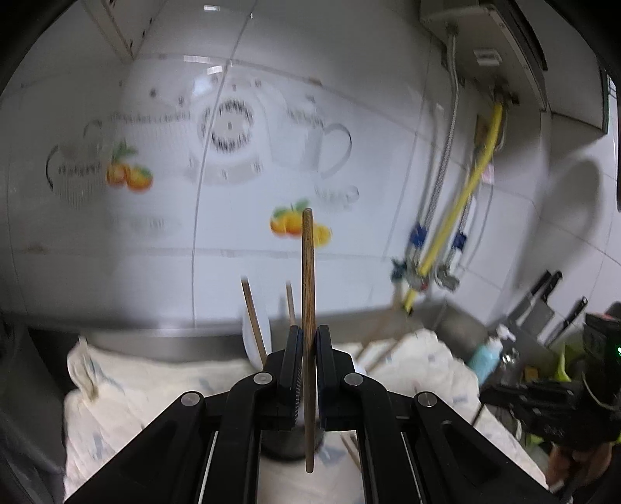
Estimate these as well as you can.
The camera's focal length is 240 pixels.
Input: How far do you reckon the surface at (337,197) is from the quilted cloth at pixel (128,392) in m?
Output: Roughly 0.452 m.
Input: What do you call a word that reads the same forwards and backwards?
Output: A palindrome
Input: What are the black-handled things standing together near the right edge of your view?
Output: Kitchen knives
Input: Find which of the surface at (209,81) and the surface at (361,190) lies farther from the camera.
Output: The surface at (361,190).
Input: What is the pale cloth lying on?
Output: The pale cloth is lying on the counter.
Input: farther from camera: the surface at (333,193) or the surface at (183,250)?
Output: The surface at (333,193).
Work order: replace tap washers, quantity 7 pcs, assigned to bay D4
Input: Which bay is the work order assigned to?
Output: Bay D4
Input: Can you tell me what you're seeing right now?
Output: I see a kitchen counter against a white tiled wall, with my black gripper and a thin wooden stick in front and pipes, knives and a bottle to the right.
